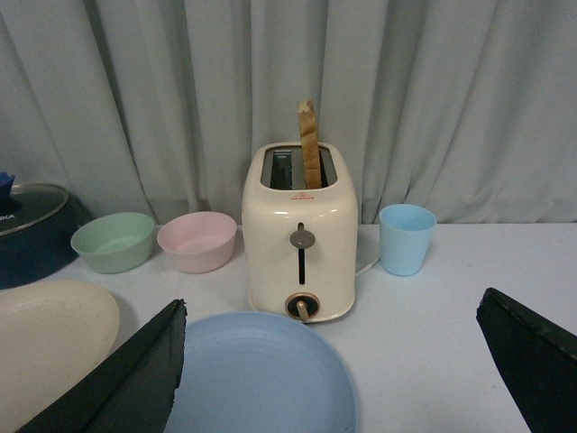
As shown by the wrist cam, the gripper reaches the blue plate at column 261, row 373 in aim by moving down.
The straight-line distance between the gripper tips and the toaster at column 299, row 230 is 25 cm.
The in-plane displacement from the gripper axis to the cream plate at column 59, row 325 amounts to 29 cm to the left and 25 cm down.
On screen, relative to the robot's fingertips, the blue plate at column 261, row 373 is lower.
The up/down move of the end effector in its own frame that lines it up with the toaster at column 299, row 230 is 11 cm down.
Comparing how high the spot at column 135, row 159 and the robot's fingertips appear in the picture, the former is higher.
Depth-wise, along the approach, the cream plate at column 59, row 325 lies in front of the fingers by 23 cm.
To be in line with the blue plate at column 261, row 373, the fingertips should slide 4 cm to the left.
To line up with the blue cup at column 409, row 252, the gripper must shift right.
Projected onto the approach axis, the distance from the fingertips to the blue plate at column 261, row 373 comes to 16 cm.
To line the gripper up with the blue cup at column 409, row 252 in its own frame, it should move 15 cm to the right and 21 cm down.
